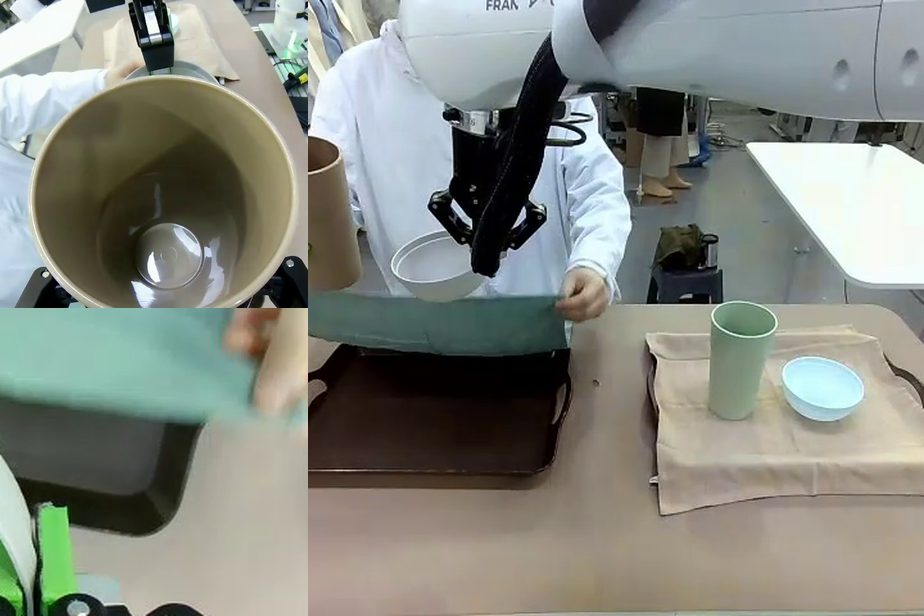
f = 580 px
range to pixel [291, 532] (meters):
0.45
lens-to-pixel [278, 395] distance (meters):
0.24
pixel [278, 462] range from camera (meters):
0.43
